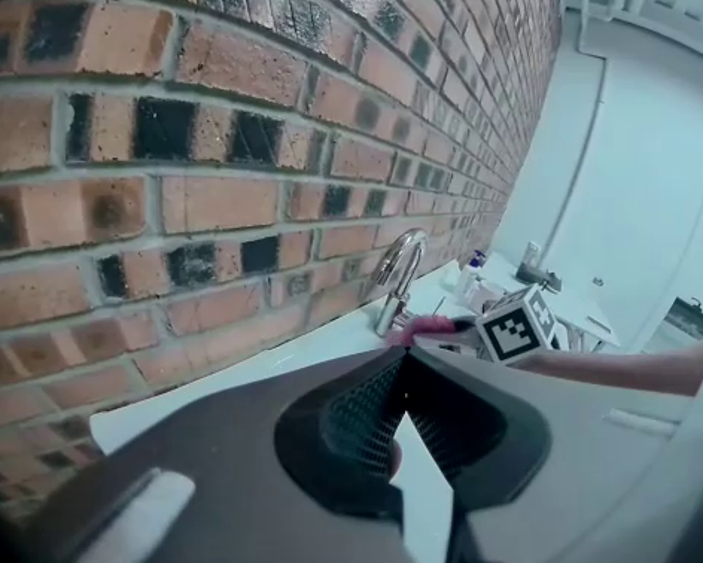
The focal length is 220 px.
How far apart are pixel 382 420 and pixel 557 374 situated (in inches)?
10.01

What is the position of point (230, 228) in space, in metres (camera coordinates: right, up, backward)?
(-0.119, 0.047, -0.209)

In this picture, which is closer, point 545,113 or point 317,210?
point 317,210

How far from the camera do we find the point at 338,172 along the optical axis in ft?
0.835

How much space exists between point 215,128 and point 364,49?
0.574ft

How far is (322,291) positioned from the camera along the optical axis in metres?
0.362

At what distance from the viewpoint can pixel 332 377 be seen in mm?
89

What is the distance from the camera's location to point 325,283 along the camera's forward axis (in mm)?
358

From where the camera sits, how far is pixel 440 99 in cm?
28.3

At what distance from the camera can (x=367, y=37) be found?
0.520ft

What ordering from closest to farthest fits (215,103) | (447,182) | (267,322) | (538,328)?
(215,103), (538,328), (267,322), (447,182)

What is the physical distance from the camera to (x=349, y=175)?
268mm

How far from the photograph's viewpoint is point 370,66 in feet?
0.607

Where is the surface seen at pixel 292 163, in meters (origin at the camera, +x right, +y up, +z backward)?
(-0.064, 0.117, -0.211)

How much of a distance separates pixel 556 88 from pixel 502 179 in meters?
0.946

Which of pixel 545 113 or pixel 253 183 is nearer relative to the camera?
pixel 253 183

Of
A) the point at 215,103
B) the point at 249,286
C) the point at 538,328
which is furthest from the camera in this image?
the point at 249,286

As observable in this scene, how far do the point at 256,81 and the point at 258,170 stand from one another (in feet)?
0.258

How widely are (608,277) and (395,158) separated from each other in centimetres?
166.4

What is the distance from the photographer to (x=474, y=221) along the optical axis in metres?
0.800

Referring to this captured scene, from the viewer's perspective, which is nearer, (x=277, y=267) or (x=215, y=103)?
(x=215, y=103)

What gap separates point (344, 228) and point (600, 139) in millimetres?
1705

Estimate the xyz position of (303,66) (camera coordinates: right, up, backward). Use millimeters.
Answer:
(-55, 190, -152)
